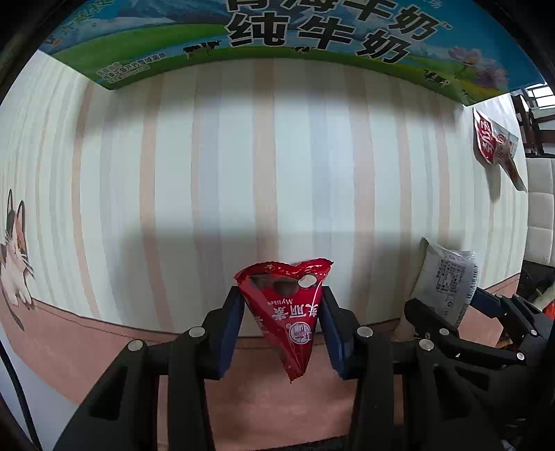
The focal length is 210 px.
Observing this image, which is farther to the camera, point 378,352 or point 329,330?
point 329,330

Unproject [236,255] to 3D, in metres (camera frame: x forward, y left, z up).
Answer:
(0.123, 0.026, -0.011)

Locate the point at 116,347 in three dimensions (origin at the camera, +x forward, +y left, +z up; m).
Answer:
(0.120, 0.142, -0.096)

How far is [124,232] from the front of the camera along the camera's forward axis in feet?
0.37

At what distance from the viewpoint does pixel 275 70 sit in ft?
0.34

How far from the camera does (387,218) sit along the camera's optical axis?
12.8 cm

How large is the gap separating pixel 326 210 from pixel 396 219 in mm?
52

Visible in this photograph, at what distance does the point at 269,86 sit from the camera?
0.11 metres

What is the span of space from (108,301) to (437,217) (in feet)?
0.88

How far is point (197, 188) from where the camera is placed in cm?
11.4

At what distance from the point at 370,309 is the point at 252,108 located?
0.16m

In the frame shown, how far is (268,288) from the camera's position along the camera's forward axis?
0.333 feet

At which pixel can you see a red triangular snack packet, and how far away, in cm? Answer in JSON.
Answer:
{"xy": [288, 309], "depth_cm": 9.5}

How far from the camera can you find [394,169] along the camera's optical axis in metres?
0.12

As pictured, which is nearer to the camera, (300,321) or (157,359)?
(157,359)

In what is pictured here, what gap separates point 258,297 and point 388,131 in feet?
0.44

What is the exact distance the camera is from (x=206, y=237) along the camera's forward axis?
0.12m
